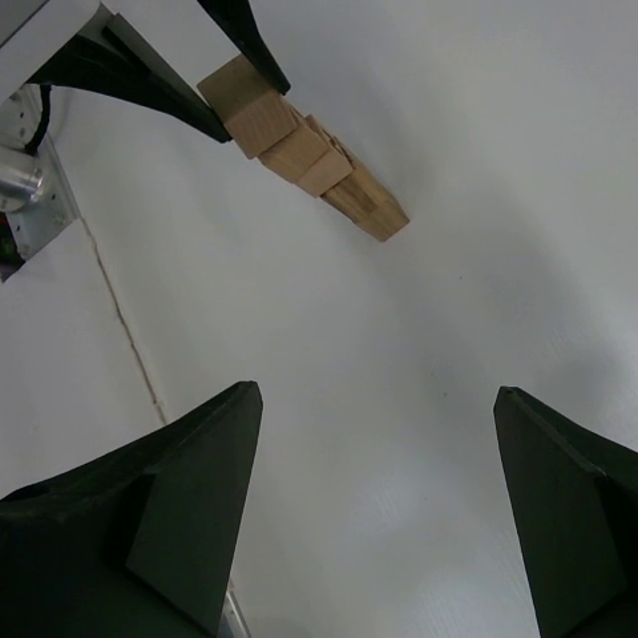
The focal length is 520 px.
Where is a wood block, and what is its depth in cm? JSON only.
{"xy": [303, 146], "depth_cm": 27.8}
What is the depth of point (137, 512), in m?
0.077
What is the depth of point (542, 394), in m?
0.382
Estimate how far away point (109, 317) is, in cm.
52.7
